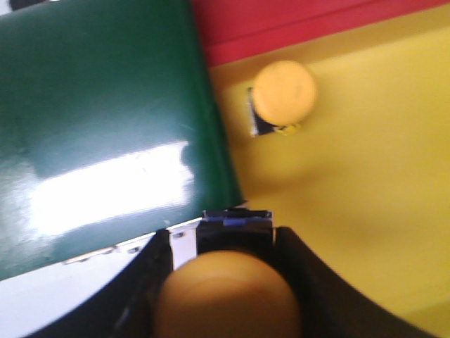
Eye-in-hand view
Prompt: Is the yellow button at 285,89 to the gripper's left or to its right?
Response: right

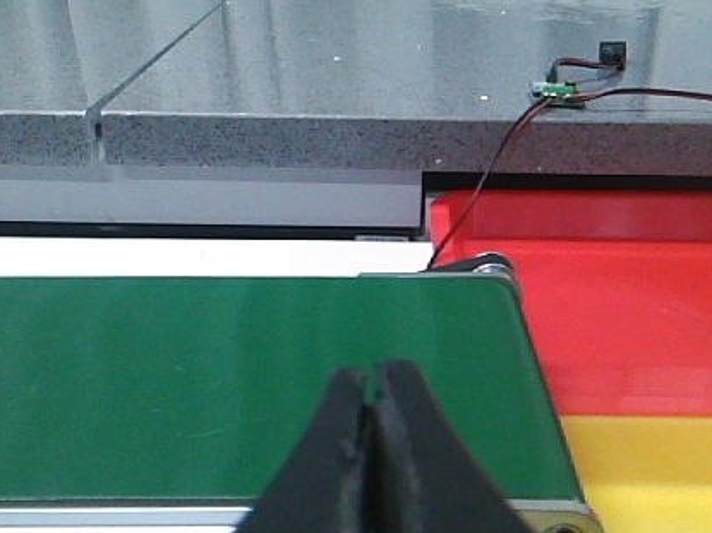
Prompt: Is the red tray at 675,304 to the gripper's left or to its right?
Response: right

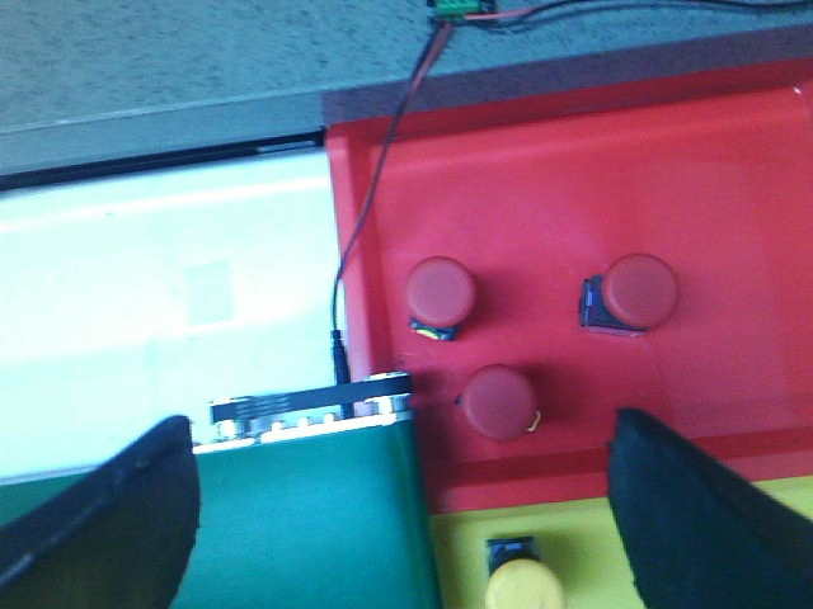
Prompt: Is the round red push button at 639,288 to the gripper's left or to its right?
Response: right

